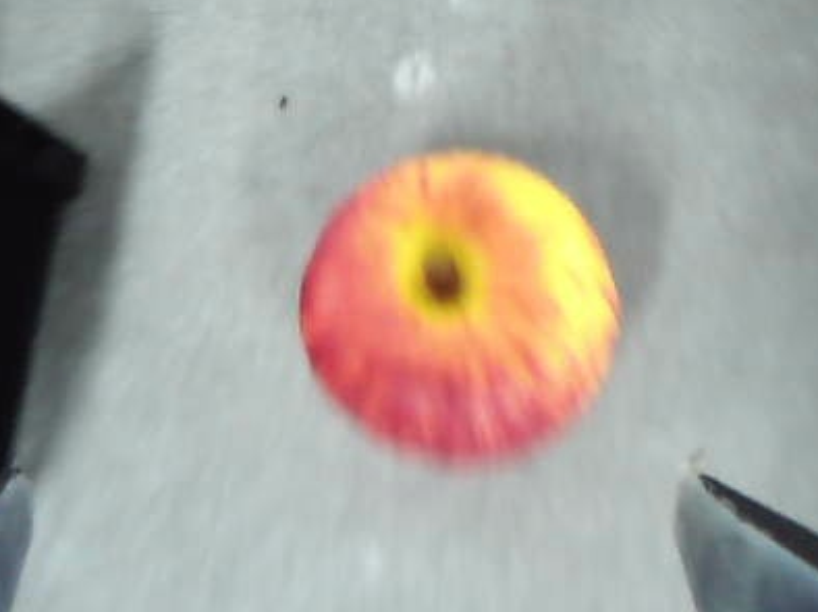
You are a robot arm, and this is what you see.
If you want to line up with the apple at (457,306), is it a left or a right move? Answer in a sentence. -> The apple at (457,306) lies to the gripper's right.
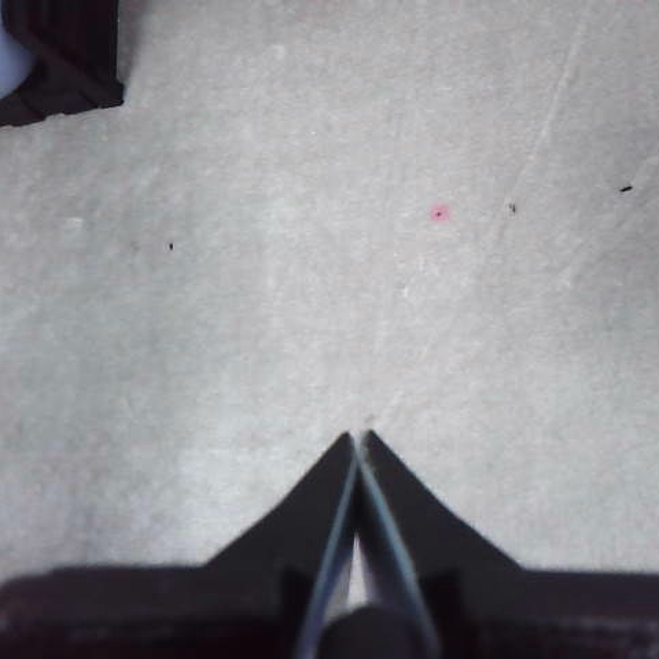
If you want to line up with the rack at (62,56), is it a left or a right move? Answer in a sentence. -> The rack at (62,56) lies to the gripper's left.
